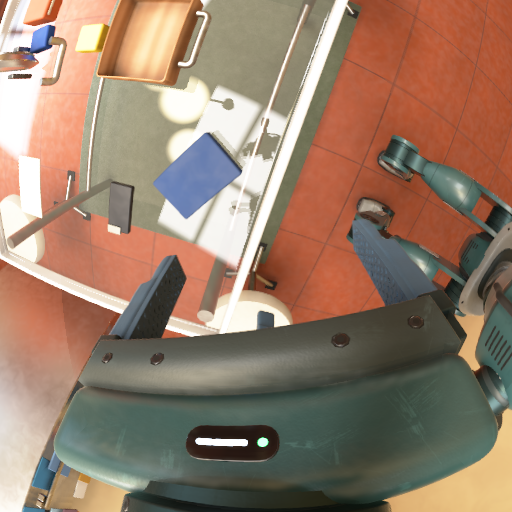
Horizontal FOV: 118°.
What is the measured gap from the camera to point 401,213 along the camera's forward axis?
3.849ft

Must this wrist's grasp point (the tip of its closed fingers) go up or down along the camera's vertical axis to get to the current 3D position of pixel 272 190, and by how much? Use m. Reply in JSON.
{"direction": "up", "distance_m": 0.109}

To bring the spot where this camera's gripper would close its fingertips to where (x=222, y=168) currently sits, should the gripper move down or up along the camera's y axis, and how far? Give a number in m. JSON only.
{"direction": "up", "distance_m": 0.136}

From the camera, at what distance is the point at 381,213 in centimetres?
88.7

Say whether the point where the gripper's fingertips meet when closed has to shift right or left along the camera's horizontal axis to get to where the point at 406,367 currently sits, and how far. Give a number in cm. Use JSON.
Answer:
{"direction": "right", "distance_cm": 2.9}

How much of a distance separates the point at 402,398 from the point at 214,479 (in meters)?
0.039

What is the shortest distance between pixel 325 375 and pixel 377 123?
48.90 inches

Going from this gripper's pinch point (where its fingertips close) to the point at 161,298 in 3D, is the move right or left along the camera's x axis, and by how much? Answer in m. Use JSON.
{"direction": "left", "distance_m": 0.056}

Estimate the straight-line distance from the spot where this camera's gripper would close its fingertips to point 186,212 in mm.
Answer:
300

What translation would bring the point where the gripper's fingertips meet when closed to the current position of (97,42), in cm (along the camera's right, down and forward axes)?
(-27.6, -36.2, 9.7)

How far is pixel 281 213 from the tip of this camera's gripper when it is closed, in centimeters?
107.1

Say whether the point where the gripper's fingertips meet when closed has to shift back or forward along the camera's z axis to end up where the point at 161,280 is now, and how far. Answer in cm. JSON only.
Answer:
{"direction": "back", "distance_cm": 2.2}

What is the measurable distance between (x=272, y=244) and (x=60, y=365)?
4.420 feet

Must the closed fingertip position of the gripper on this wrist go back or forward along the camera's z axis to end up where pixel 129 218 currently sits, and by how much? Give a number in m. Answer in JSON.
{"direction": "forward", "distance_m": 0.283}

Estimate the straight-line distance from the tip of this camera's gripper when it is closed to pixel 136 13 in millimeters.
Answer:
470

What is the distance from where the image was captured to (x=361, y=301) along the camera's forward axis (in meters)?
1.482

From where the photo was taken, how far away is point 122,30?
0.820 ft

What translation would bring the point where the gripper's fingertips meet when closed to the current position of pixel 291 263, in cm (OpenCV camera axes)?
(19.0, 4.4, 120.2)

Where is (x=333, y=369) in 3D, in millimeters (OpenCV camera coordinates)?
(17, 25, 50)

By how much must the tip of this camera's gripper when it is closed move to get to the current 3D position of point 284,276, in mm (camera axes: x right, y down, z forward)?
(156, 119, 1247)
